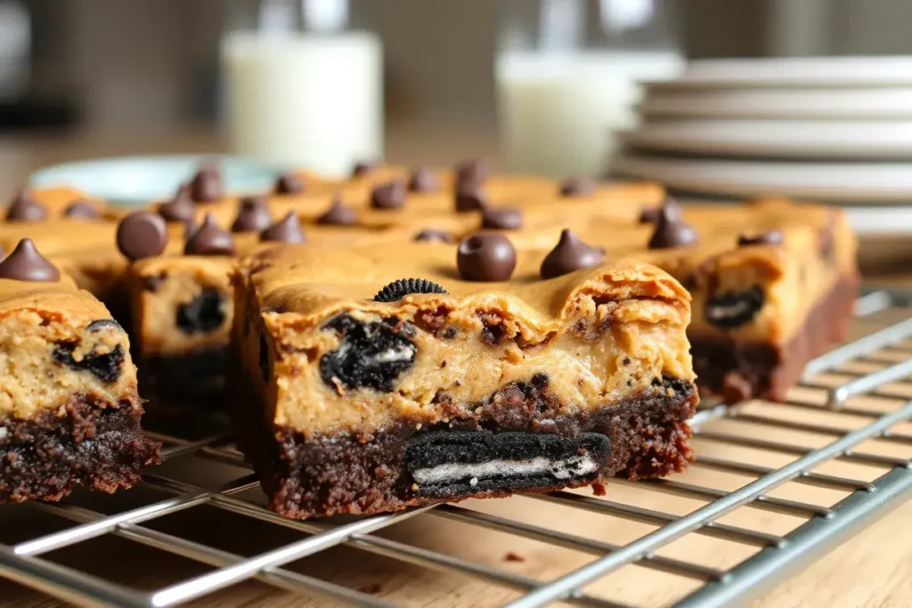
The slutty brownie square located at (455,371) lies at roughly 0.351 meters from the camera.
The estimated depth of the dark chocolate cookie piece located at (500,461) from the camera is 0.352 meters.
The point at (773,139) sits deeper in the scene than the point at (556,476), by 0.174 meters.
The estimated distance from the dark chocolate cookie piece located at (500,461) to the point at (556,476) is 0.012 meters.
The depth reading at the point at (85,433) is 0.348 meters.
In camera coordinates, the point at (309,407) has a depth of 0.341 meters.
